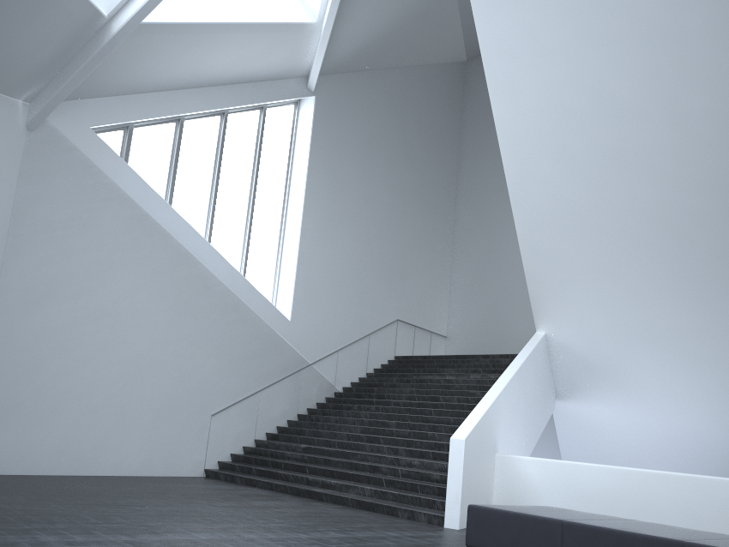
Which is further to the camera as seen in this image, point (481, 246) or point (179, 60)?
point (481, 246)

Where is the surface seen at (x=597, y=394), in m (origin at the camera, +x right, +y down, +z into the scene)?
(5.08, 2.65, 16.65)

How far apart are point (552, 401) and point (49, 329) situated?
10851 mm

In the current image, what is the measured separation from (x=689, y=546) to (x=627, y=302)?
8.15 m

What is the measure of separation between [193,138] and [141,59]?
10.9ft

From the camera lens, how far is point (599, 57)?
11.0 m

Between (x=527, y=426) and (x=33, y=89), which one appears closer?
(x=33, y=89)

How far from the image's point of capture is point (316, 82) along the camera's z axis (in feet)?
62.0

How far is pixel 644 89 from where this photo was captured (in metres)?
10.8

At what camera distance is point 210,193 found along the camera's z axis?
1698 centimetres

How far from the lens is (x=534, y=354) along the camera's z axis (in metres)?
15.5

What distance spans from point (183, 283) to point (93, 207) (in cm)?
259

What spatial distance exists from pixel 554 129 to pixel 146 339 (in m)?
8.38

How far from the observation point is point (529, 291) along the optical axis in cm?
1586

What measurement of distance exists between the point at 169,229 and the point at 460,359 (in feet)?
28.9

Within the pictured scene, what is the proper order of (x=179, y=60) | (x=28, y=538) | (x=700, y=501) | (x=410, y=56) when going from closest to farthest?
(x=28, y=538)
(x=700, y=501)
(x=179, y=60)
(x=410, y=56)

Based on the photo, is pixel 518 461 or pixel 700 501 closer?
pixel 700 501

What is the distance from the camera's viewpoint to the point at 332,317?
65.3ft

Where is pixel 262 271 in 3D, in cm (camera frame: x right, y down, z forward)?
(-248, -5, 1852)

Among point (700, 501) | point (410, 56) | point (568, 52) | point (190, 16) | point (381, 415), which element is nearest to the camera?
point (700, 501)

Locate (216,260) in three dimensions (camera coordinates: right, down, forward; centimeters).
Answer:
(-318, -28, 1627)

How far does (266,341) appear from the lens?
57.7 ft

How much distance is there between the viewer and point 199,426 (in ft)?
51.4
